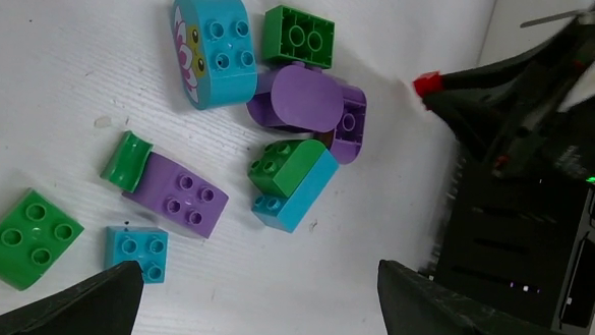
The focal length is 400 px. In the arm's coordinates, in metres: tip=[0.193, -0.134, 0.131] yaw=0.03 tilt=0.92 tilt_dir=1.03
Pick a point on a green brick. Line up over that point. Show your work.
Green brick: at (286, 161)
Spot straight below the gripper: (159, 231)
Offset right in the picture ≈ 0.083 m
Offset up in the picture ≈ 0.040 m
Picture right, in the arm's axes = (cos(yaw), sin(yaw)) = (cos(0.03), sin(0.03)) = (1.000, 0.030)
Picture up, in the arm's axes = (-sin(yaw), cos(yaw)) = (-0.030, 1.000)
Move = offset right * picture right + offset up * picture up = 0.083 * (1.000, 0.030) + 0.040 * (-0.030, 1.000) = (0.082, 0.042) m
Target = tip + move = (0.193, -0.134) + (0.082, 0.042) = (0.275, -0.092) m
Distance to move = sqrt(0.082^2 + 0.042^2) = 0.092 m
Lined up before moving (within 0.02 m)? 0.092 >= 0.02, so no
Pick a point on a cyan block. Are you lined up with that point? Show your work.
Cyan block: at (143, 245)
Spot straight below the gripper: (159, 231)
Offset right in the picture ≈ -0.009 m
Offset up in the picture ≈ -0.008 m
Picture right, in the arm's axes = (cos(yaw), sin(yaw)) = (cos(0.03), sin(0.03)) = (1.000, 0.030)
Picture up, in the arm's axes = (-sin(yaw), cos(yaw)) = (-0.030, 1.000)
Move = offset right * picture right + offset up * picture up = -0.009 * (1.000, 0.030) + (-0.008) * (-0.030, 1.000) = (-0.009, -0.008) m
Target = tip + move = (0.193, -0.134) + (-0.009, -0.008) = (0.184, -0.142) m
Distance to move = sqrt((-0.009)^2 + (-0.008)^2) = 0.012 m
Lined up (within 0.02 m)? 0.012 < 0.02, so yes
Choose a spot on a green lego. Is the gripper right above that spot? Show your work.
Green lego: at (17, 250)
Spot straight below the gripper: (159, 231)
Offset right in the picture ≈ -0.072 m
Offset up in the picture ≈ -0.003 m
Picture right, in the arm's axes = (cos(yaw), sin(yaw)) = (cos(0.03), sin(0.03)) = (1.000, 0.030)
Picture up, in the arm's axes = (-sin(yaw), cos(yaw)) = (-0.030, 1.000)
Move = offset right * picture right + offset up * picture up = -0.072 * (1.000, 0.030) + (-0.003) * (-0.030, 1.000) = (-0.072, -0.005) m
Target = tip + move = (0.193, -0.134) + (-0.072, -0.005) = (0.121, -0.139) m
Distance to move = sqrt((-0.072)^2 + (-0.005)^2) = 0.072 m
Lined up (within 0.02 m)? 0.072 >= 0.02, so no
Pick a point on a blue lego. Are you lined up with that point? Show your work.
Blue lego: at (214, 46)
Spot straight below the gripper: (159, 231)
Offset right in the picture ≈ 0.027 m
Offset up in the picture ≈ 0.102 m
Picture right, in the arm's axes = (cos(yaw), sin(yaw)) = (cos(0.03), sin(0.03)) = (1.000, 0.030)
Picture up, in the arm's axes = (-sin(yaw), cos(yaw)) = (-0.030, 1.000)
Move = offset right * picture right + offset up * picture up = 0.027 * (1.000, 0.030) + 0.102 * (-0.030, 1.000) = (0.024, 0.103) m
Target = tip + move = (0.193, -0.134) + (0.024, 0.103) = (0.217, -0.031) m
Distance to move = sqrt(0.024^2 + 0.103^2) = 0.106 m
Lined up (within 0.02 m)? 0.106 >= 0.02, so no
